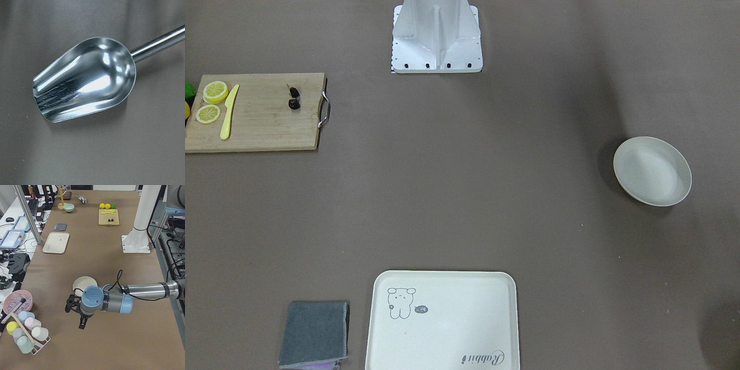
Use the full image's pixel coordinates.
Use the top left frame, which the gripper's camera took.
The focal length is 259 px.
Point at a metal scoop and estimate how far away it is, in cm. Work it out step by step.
Location: (85, 81)
Endpoints: (109, 37), (128, 95)
Apparent span = √((128 − 109)² + (95 − 37)²) = 61 px
Real span ≈ 8.0 cm
Distance from the camera = focal length × real span / apparent span = 259 × 8.0 / 61 = 34.0 cm
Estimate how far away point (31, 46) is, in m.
0.388
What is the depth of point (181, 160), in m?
0.375
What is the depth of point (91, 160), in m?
0.375
